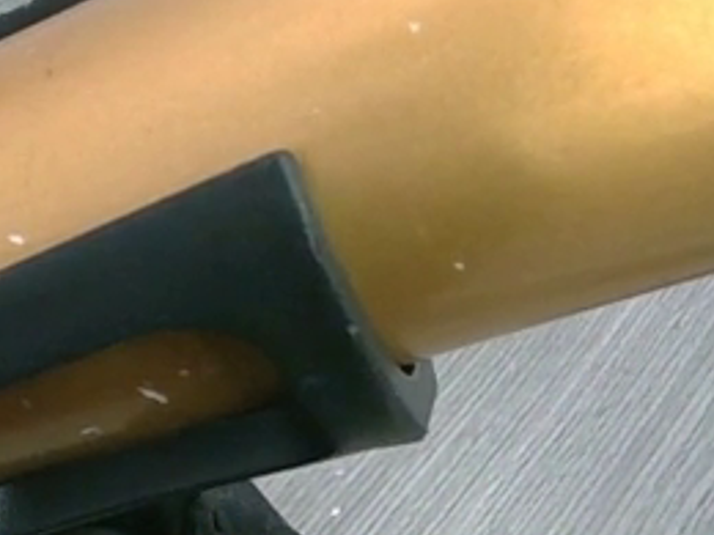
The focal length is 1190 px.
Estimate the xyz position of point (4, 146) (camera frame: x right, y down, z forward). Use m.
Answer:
(-0.023, -0.008, 0.074)

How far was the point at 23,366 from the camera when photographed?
73 millimetres

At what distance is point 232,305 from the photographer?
7.1cm

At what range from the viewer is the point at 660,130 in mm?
70

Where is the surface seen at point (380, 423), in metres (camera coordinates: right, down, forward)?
(0.001, 0.010, 0.077)

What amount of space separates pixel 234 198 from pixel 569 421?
12.25 inches

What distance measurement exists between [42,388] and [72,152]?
1.6 centimetres

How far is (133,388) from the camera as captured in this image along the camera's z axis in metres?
0.077

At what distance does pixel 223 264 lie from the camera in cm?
7.0

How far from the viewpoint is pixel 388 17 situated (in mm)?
70

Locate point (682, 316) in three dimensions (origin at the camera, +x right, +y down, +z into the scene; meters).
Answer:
(0.099, 0.016, 0.409)

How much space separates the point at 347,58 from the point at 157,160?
13 millimetres

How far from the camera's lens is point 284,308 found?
0.234 ft

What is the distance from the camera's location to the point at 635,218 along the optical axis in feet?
0.240

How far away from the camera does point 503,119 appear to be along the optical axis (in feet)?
0.229

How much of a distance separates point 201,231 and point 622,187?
0.024m
